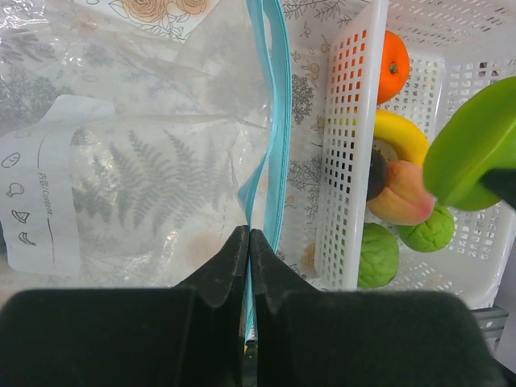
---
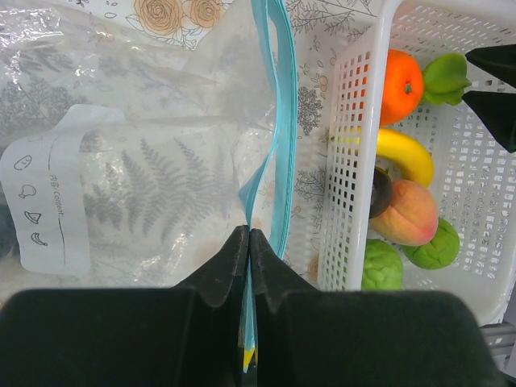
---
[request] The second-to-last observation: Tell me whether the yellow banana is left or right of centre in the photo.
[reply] Right.
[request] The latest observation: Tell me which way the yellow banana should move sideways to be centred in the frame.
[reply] Left.
